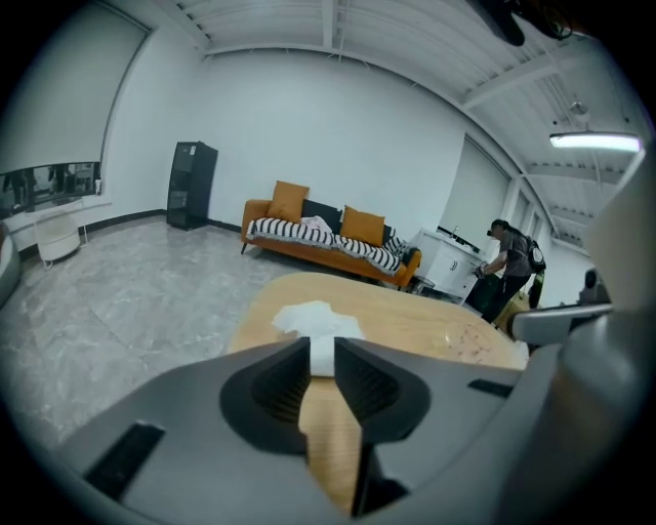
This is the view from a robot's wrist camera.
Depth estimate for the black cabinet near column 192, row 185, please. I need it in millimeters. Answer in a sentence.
Looking through the camera, the black cabinet near column 192, row 185 is about 1300 millimeters away.
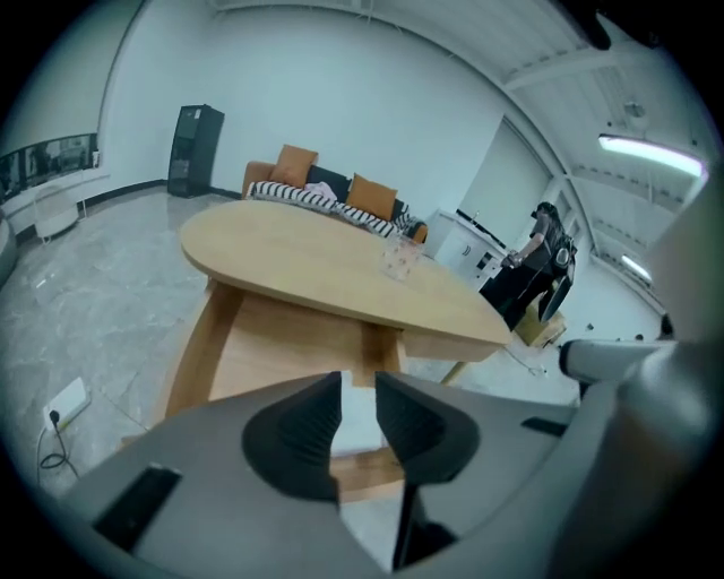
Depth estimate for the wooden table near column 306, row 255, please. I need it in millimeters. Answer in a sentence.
Looking through the camera, the wooden table near column 306, row 255 is about 314 millimeters away.
